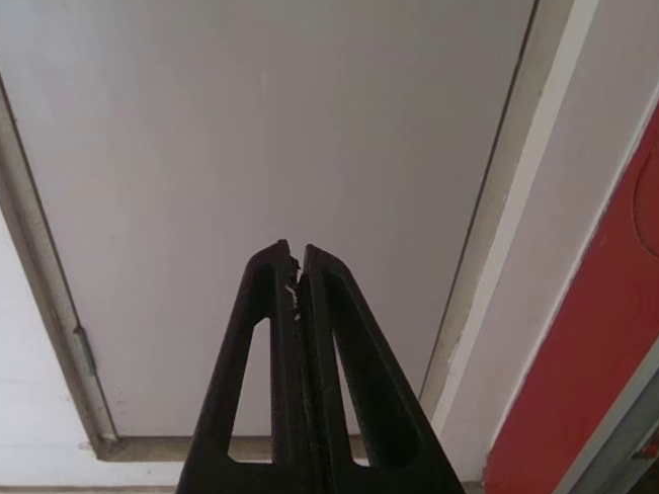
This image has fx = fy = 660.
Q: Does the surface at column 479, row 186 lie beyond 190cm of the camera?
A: No.
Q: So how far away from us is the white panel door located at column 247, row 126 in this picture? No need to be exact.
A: It's roughly 69cm from the lens.
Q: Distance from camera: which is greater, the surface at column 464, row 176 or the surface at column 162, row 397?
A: The surface at column 162, row 397 is further.
